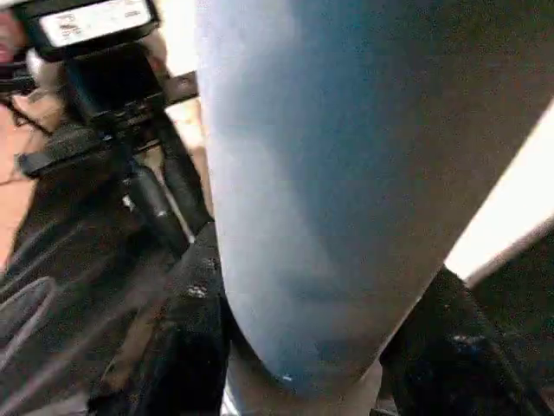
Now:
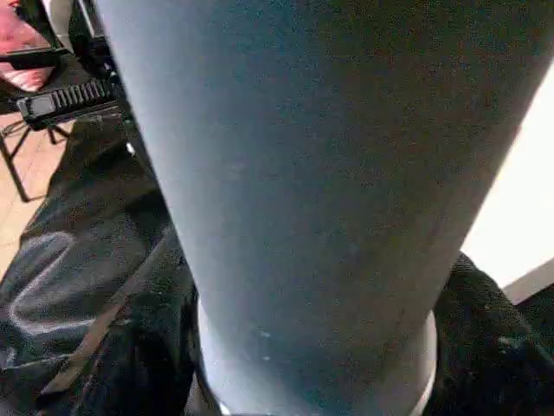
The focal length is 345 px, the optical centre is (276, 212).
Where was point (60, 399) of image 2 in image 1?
on the gripper
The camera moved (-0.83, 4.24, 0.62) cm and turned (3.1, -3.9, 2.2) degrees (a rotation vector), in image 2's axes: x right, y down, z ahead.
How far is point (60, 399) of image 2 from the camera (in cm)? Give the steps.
Match in image 1: it moves with the camera, so can't triangulate
Estimated depth ≈ 5.5 cm
